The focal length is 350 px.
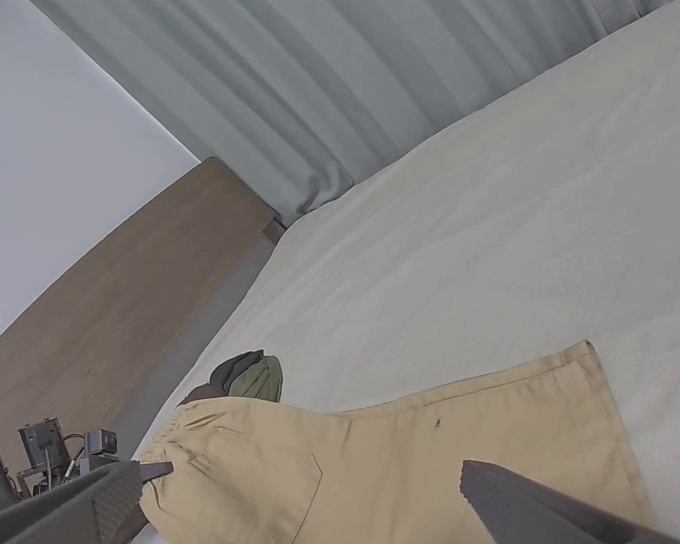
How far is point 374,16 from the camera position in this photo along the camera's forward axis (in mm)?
922

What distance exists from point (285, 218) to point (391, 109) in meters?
0.633

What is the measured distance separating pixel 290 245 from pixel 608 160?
0.994 metres

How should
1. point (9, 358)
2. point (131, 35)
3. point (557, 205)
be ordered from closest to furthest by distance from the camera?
point (557, 205), point (9, 358), point (131, 35)

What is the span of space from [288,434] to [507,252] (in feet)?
1.132

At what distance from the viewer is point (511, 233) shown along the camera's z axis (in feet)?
1.469

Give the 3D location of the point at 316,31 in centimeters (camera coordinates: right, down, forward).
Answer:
(-5.7, -76.8, 98.7)

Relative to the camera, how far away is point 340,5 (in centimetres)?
93.0

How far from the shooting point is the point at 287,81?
1.140 metres

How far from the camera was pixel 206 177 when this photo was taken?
1.344 metres

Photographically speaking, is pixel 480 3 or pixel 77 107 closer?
pixel 480 3

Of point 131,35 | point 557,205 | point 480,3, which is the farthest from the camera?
point 131,35

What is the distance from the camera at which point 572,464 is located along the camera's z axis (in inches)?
7.58

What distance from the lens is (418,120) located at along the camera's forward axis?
3.672ft

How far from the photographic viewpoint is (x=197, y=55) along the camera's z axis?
1.122m

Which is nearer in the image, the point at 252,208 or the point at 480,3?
the point at 480,3

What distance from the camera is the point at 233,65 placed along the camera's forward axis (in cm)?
114.2

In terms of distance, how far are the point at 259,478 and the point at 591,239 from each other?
1.432ft

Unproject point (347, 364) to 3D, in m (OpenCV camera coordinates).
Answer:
(0.012, 0.131, 0.482)

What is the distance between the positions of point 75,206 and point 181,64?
2.207 ft

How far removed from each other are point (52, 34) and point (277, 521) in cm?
199.0

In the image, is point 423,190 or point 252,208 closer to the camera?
point 423,190

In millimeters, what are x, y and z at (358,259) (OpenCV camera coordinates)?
(39, -25, 740)
